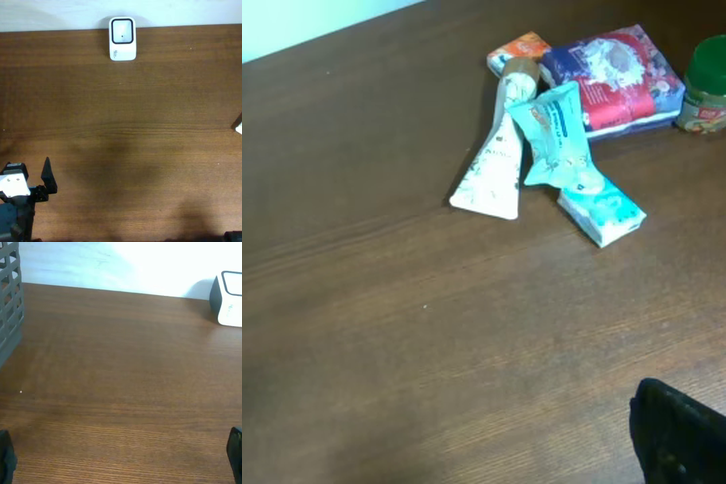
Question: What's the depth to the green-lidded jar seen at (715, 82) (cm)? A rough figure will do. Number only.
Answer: 49

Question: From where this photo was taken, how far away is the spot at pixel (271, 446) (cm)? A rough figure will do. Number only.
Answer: 39

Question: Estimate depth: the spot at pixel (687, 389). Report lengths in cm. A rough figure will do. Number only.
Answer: 42

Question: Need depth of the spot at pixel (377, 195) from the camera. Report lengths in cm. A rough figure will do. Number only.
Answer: 53

